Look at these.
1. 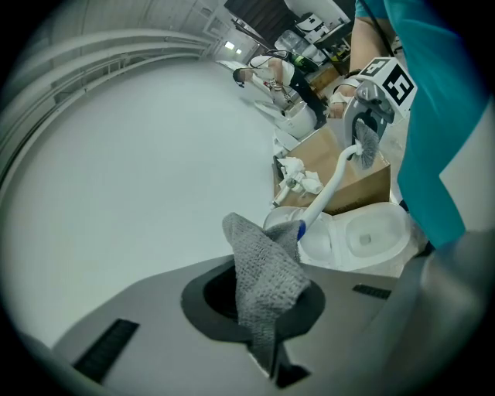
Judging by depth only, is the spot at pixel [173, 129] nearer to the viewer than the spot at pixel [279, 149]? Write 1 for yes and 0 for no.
1
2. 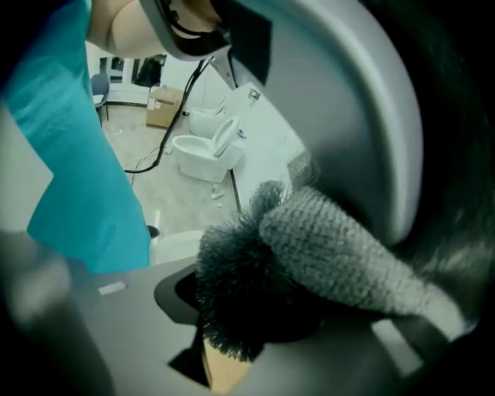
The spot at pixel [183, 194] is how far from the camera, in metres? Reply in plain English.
The depth of the spot at pixel [183, 194] is 1.196 m.
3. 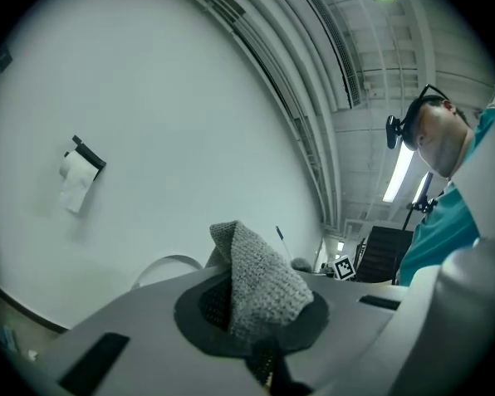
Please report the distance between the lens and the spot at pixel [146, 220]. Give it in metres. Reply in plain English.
The photo places the spot at pixel [146, 220] at a depth of 0.516 m.
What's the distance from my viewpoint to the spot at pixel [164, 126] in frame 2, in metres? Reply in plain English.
The spot at pixel [164, 126] in frame 2 has a depth from the camera of 1.535 m.
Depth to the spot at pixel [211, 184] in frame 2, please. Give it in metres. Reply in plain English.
The estimated depth of the spot at pixel [211, 184] in frame 2 from the camera is 1.459 m.
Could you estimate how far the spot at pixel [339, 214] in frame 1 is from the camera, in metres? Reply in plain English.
From where the picture was taken, the spot at pixel [339, 214] in frame 1 is about 0.714 m away.
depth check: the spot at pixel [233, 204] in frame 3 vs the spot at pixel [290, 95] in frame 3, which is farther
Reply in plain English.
Between the spot at pixel [233, 204] in frame 3 and the spot at pixel [290, 95] in frame 3, the object deeper in the scene is the spot at pixel [290, 95] in frame 3.
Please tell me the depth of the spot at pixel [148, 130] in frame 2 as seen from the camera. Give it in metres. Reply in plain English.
The spot at pixel [148, 130] in frame 2 appears at a camera distance of 1.381 m.
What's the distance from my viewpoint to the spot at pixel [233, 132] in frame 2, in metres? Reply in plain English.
The distance from the camera to the spot at pixel [233, 132] in frame 2 is 1.024 m.
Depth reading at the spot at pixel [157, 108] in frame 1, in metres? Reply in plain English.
Relative to the camera, the spot at pixel [157, 108] in frame 1 sits at a depth of 0.663 m.
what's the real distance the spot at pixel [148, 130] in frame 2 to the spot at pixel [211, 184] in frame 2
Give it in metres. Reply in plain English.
The vector from the spot at pixel [148, 130] in frame 2 to the spot at pixel [211, 184] in frame 2 has a length of 1.394 m.
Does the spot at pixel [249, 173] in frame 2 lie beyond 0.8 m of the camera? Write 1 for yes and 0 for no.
1
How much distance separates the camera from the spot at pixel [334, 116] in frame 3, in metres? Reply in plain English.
The z-distance from the camera to the spot at pixel [334, 116] in frame 3 is 1.290 m.
